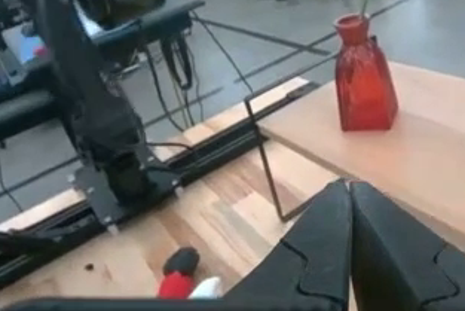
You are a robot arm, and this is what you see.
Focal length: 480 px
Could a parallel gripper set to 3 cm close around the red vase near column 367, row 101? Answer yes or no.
no
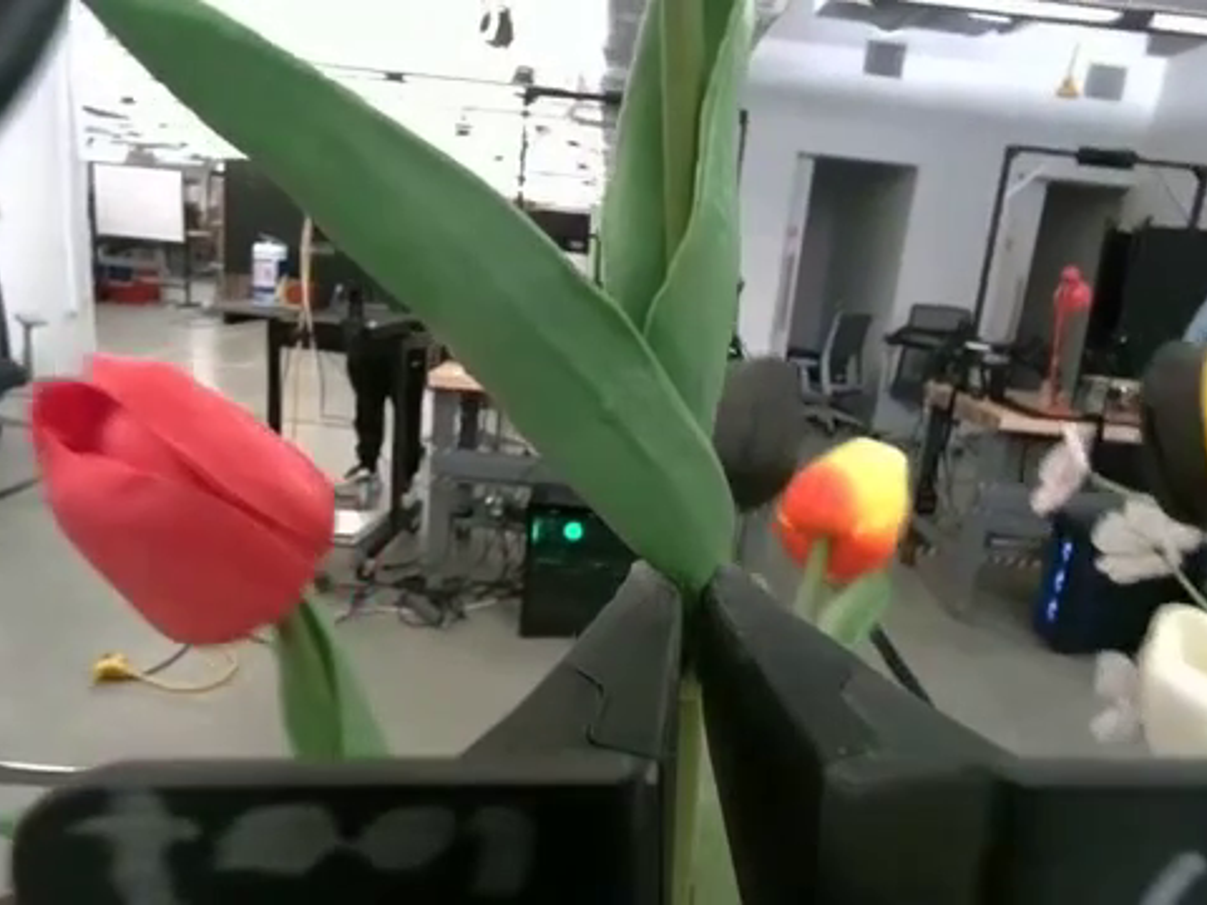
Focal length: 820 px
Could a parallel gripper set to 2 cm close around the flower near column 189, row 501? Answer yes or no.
no
